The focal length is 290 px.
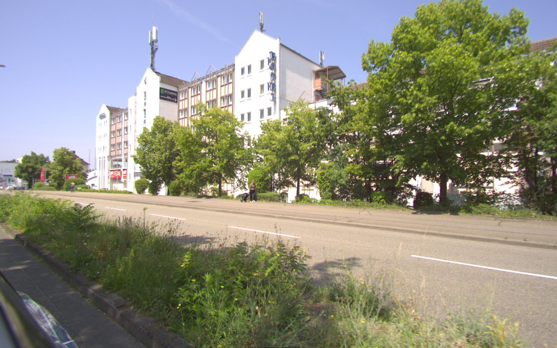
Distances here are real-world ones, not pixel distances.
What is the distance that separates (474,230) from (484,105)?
6032mm

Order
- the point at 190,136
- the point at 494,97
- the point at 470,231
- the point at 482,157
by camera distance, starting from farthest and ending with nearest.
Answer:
the point at 190,136 > the point at 482,157 > the point at 494,97 > the point at 470,231

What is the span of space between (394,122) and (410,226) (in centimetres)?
824

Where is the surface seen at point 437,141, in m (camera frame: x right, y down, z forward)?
(6.93, -1.28, 12.26)

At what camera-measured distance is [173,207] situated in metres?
19.4

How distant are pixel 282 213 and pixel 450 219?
733 cm

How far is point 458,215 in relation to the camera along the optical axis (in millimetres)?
12700

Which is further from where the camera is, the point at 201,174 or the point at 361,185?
the point at 201,174

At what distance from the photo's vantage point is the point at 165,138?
30116 millimetres

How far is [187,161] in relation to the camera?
86.0ft

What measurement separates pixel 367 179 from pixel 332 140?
6.04 meters

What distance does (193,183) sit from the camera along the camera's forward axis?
27.4 meters

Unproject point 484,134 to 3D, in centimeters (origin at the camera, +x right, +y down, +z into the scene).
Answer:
(994, -177, 1366)

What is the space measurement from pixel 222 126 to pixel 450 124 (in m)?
17.7

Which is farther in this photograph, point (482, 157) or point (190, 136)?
point (190, 136)

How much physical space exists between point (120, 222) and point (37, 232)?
3.57 metres

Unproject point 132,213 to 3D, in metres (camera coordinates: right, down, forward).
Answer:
(-7.10, 1.98, 14.44)

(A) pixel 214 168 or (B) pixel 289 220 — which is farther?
(A) pixel 214 168

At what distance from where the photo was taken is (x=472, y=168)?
1534 centimetres

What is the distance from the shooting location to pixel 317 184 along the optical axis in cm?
2007

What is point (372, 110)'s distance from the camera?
51.6 feet

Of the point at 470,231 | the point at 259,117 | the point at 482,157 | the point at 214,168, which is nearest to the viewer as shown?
the point at 470,231

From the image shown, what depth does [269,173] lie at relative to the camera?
21834mm
